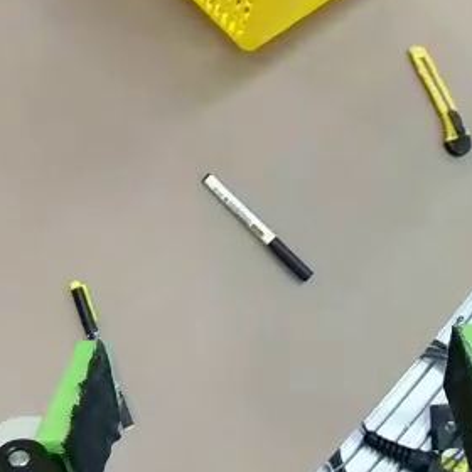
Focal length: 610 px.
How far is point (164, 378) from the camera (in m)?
0.498
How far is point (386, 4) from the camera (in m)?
0.745
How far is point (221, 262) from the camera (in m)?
0.554
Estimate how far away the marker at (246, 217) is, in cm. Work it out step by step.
Actual size ≈ 13.5 cm
Opposite edges: (205, 177), (308, 277)
Size in the image = √((308 - 205)² + (277 - 177)²) = 144 px
Depth = focal length · actual size / size in the image = 610 · 13.5 / 144 = 57.2 cm
